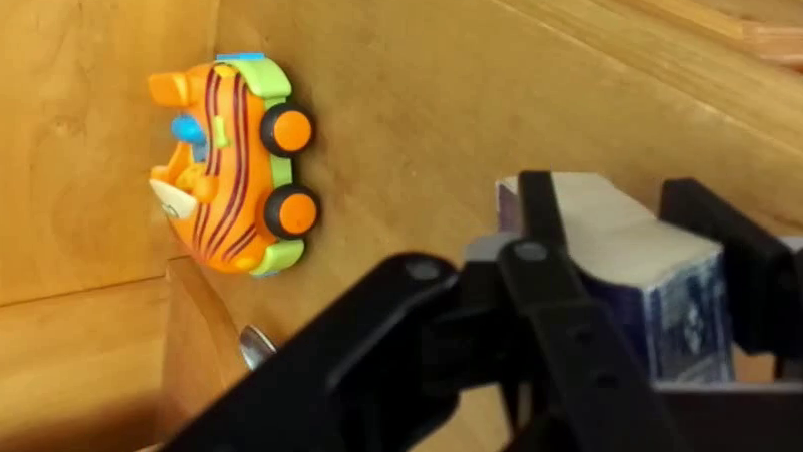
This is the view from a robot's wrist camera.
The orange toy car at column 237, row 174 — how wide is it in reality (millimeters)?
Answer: 82 millimetres
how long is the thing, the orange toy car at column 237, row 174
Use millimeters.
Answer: 116 millimetres
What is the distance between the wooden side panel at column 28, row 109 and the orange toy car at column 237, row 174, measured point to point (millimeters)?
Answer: 154 millimetres
